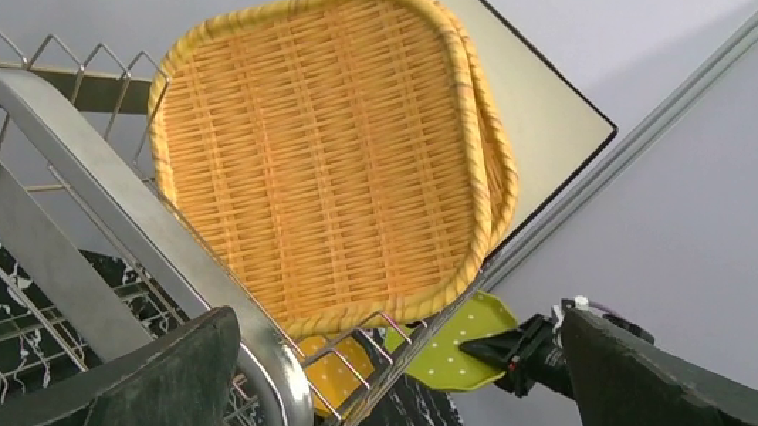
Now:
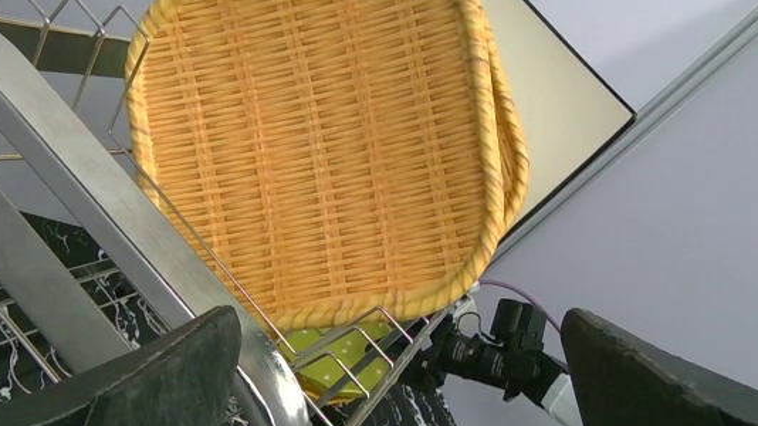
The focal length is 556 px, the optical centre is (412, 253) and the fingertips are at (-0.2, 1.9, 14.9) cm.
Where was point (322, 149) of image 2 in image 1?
[325, 171]
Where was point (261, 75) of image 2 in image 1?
[269, 107]
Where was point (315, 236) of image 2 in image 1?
[321, 250]
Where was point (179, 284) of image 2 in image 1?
[199, 284]
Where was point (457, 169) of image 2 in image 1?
[448, 184]
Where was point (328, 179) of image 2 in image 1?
[331, 198]
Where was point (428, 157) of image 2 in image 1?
[420, 174]
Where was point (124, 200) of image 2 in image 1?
[152, 217]
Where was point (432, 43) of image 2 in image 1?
[420, 71]
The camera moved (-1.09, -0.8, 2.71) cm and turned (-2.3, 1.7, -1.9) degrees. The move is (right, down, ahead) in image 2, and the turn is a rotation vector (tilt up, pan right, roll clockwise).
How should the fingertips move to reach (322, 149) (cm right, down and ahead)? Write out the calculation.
Same point in image 1: (325, 171)
Lens distortion: small, but the point shifts too little to triangulate reliably
Depth ≈ 30.9 cm
Right of the camera = (x − centre x) × depth ÷ focal length = (322 − 412) × 30.9 ÷ 556 = -5.0 cm
Down from the camera = (y − centre y) × depth ÷ focal length = (149 − 253) × 30.9 ÷ 556 = -5.8 cm
Offset = (right, down, depth) − fingertips = (-5.0, -5.8, 30.9) − (-0.2, 1.9, 14.9) = (-4.8, -7.7, 16.0) cm
If I closed now, would that point be between the fingertips? no
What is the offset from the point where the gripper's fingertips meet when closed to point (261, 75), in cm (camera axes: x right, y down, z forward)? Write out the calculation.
Same point in image 1: (269, 107)
Lens distortion: small
Corrected for the turn = (269, 107) rotated by (2.3, -1.7, 1.9) degrees = (255, 77)
Disparity in x = 255 − 261 = -6 px, too small to triangulate
Depth ≈ 30.9 cm
Right of the camera = (x − centre x) × depth ÷ focal length = (261 − 412) × 30.9 ÷ 556 = -8.4 cm
Down from the camera = (y − centre y) × depth ÷ focal length = (75 − 253) × 30.9 ÷ 556 = -9.9 cm
Offset = (right, down, depth) − fingertips = (-8.4, -9.9, 30.9) − (-0.2, 1.9, 14.9) = (-8.2, -11.8, 16.0) cm
If I closed now, would that point be between the fingertips? no
